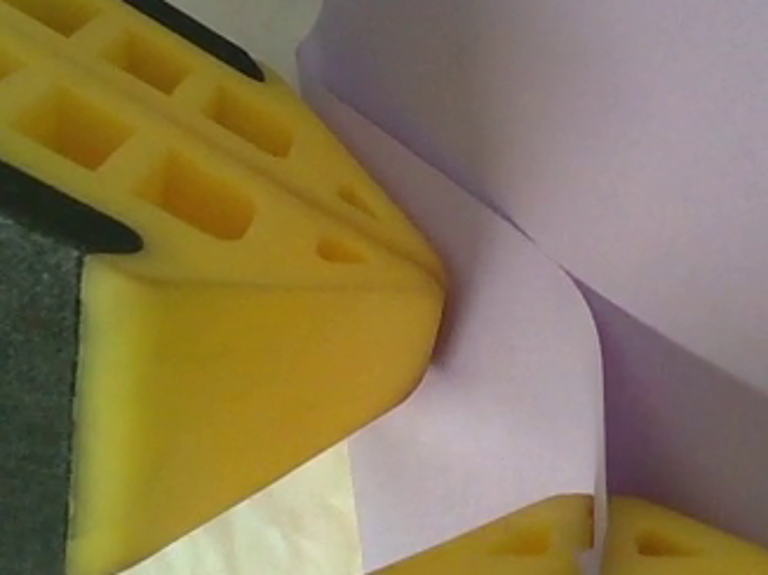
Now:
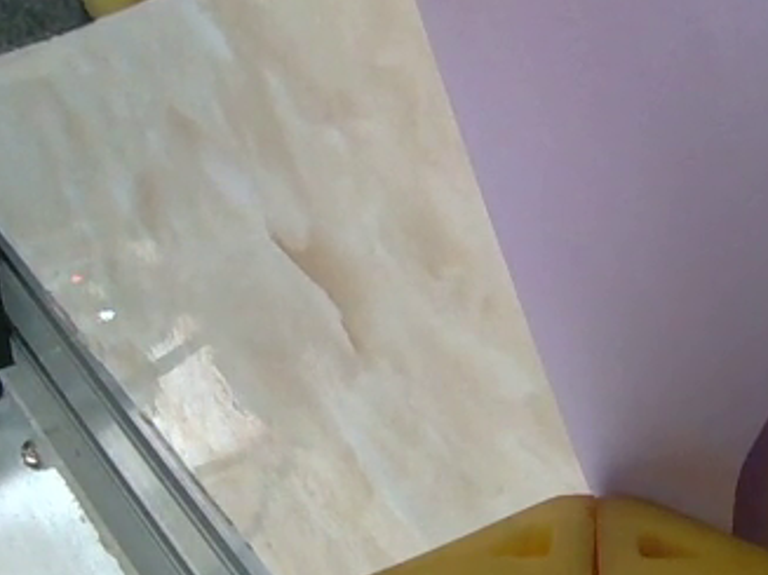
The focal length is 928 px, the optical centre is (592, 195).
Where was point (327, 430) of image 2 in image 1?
out of view
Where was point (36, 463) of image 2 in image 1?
out of view
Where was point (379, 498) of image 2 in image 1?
out of view
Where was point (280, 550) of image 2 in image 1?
out of view
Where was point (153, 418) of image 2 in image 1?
out of view
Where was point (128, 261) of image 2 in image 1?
hidden
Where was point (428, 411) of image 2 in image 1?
out of view
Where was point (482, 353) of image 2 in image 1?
out of view
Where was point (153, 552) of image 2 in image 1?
out of view
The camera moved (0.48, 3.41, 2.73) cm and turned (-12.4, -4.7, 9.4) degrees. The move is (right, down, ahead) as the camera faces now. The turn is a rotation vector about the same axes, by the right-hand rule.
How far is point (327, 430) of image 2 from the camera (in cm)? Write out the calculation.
Same point in image 1: out of view, so can't triangulate
Depth ≈ 14.8 cm
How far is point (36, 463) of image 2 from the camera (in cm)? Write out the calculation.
Same point in image 1: out of view, so can't triangulate
Depth ≈ 29.3 cm
